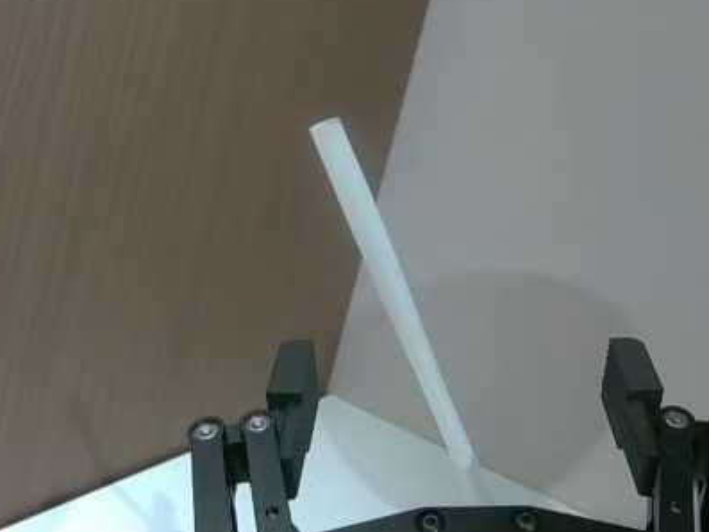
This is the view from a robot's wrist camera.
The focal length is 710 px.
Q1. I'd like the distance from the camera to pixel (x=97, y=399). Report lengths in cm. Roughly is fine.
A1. 59 centimetres

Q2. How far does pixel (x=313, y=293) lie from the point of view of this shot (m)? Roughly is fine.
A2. 0.82 metres

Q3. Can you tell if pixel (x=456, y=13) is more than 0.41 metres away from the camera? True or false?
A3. true

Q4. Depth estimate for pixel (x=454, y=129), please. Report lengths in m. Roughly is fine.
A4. 0.80 metres

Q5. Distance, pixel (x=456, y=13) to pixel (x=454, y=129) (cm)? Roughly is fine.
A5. 14 centimetres

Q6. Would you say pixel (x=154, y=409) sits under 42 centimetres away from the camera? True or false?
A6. false

